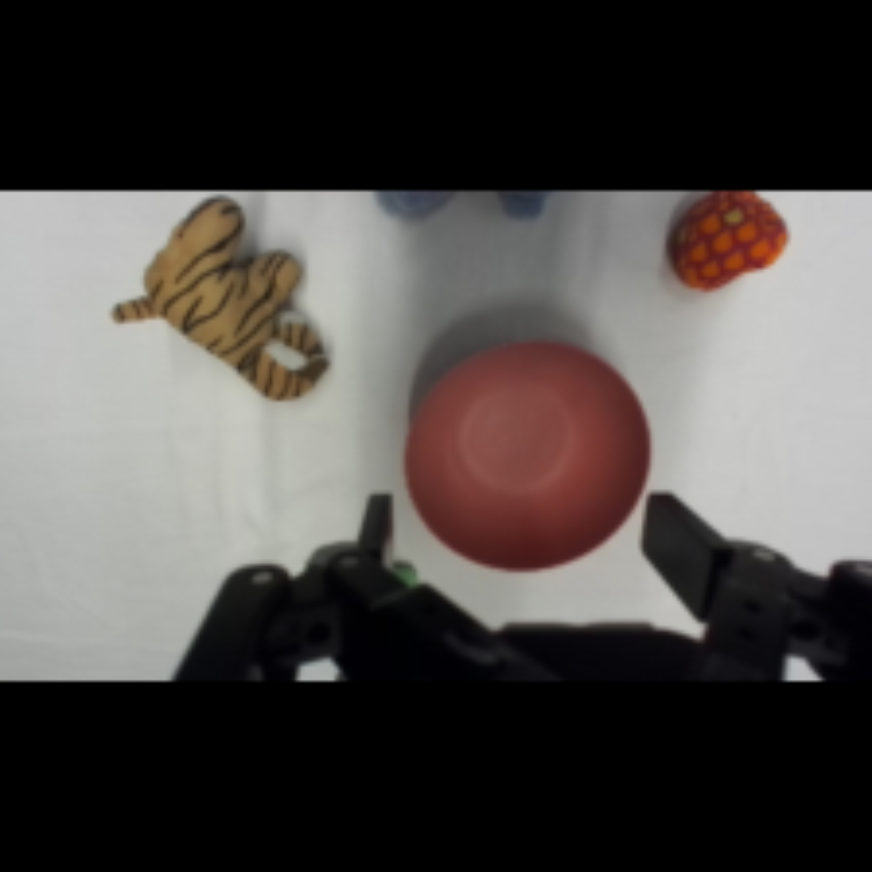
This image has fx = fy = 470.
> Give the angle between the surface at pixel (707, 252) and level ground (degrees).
Approx. 38°.
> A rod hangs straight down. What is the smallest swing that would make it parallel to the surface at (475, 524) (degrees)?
Approx. 37°.
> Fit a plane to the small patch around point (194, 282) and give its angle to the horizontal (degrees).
Approx. 15°.
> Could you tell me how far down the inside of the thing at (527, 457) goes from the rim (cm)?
Approx. 4.9 cm.
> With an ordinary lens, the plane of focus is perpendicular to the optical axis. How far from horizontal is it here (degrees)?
Approx. 16°.
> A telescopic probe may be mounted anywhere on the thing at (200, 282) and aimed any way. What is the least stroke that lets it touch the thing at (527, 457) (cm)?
Approx. 7.4 cm.
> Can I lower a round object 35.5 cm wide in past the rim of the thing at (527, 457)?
No.
